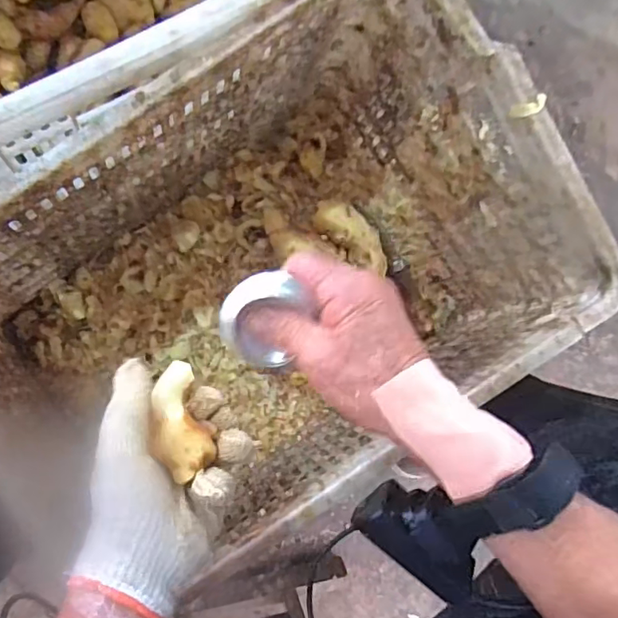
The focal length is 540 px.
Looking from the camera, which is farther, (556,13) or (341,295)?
(556,13)

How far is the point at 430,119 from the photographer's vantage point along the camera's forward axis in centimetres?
58.1

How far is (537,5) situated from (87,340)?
0.732 meters

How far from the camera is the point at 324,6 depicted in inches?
19.90

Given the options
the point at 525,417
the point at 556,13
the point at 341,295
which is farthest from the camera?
the point at 556,13

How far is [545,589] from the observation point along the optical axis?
0.271 metres

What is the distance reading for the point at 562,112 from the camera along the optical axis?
84.7 cm

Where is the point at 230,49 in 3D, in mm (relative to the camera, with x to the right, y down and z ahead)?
(-68, -192, 450)

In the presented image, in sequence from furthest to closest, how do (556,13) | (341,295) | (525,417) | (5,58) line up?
(556,13)
(5,58)
(525,417)
(341,295)

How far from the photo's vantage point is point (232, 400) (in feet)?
1.979

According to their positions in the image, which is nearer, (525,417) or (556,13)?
(525,417)

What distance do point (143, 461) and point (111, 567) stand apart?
0.061 meters

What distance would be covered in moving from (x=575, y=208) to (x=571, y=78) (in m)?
0.434

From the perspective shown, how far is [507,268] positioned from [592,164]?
30.8 cm

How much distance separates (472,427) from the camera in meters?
0.288

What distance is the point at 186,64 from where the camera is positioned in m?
0.436

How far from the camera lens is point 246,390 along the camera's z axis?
60.9 centimetres

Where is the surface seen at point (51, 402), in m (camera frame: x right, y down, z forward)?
(-0.310, 0.113, 0.593)

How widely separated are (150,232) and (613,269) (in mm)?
466

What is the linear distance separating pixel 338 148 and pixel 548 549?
0.551m

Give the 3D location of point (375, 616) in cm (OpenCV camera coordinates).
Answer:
(8.6, 42.0, 70.2)

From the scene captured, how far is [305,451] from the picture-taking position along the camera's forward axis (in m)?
0.543
